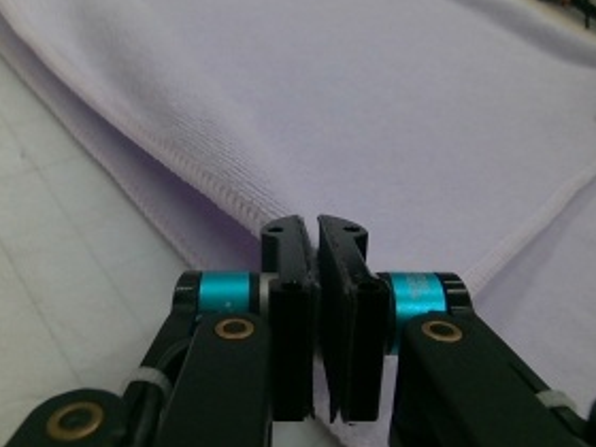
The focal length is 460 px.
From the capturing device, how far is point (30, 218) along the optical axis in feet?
0.432

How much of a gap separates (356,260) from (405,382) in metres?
0.024

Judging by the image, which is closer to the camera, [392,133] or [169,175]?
[169,175]

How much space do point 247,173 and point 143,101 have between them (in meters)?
0.056

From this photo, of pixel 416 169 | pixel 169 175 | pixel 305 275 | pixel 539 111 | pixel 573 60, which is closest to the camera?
pixel 305 275

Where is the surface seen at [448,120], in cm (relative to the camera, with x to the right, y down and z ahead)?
(7.6, -5.3, 24.3)

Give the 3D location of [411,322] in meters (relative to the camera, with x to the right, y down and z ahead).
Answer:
(0.018, 0.016, 0.074)

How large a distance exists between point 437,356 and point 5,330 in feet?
0.335

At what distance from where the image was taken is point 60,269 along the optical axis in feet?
0.408

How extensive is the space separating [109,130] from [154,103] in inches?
0.82

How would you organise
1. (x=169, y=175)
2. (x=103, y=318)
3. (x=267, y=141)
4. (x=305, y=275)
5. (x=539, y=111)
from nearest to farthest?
(x=305, y=275)
(x=103, y=318)
(x=169, y=175)
(x=267, y=141)
(x=539, y=111)

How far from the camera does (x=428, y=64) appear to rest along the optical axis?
0.899 feet

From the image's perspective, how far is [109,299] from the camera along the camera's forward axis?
123 millimetres

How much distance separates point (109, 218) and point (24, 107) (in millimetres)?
61

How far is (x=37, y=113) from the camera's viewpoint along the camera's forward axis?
161 mm

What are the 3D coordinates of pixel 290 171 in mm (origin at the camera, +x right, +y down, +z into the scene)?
(-3, -20, 181)

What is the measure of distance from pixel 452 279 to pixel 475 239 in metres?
0.115

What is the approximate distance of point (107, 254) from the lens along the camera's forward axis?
132mm

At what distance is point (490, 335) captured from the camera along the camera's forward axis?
7.2cm

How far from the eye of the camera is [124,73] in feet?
0.554

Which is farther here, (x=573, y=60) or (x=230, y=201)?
(x=573, y=60)

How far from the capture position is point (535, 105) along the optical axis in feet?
0.930

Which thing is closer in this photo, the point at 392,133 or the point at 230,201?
the point at 230,201
